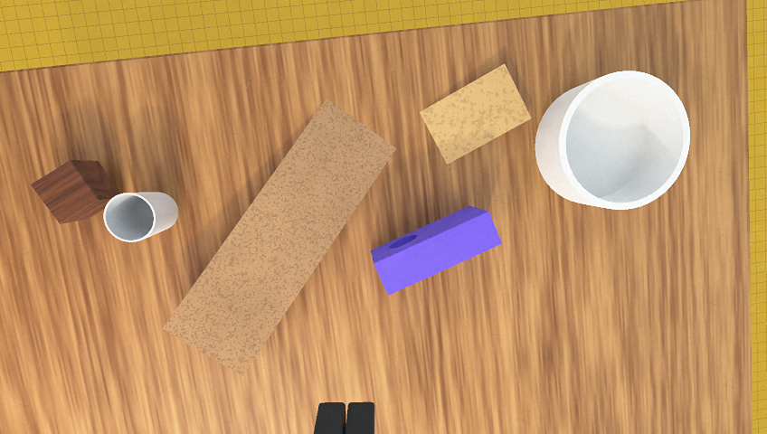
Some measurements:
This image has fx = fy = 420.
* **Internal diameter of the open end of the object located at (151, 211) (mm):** 31
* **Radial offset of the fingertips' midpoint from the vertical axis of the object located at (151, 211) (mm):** 151
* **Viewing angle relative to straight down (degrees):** 8
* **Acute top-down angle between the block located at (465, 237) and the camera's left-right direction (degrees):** 24
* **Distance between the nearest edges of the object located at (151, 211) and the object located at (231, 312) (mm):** 41
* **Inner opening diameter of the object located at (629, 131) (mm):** 88
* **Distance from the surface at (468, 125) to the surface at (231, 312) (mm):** 226
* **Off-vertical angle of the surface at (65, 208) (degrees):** 90
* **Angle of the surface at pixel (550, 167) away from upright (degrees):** 1
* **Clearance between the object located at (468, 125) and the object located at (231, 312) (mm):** 29
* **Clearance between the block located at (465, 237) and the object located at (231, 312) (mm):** 29
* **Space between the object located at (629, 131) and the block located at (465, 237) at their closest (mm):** 62
